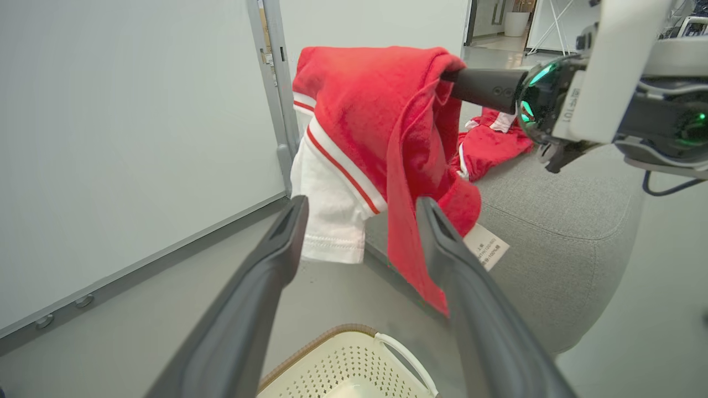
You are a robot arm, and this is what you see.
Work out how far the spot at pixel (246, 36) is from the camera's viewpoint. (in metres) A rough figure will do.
around 0.64 metres
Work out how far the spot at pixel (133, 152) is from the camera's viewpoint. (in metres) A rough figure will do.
around 0.57 metres
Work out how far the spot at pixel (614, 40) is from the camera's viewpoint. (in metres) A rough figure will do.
around 0.11 metres
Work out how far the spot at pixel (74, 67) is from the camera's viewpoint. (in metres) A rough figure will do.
around 0.45 metres
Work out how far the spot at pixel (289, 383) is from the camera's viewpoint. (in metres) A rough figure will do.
around 0.40 metres
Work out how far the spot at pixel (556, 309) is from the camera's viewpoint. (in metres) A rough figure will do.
around 0.36 metres
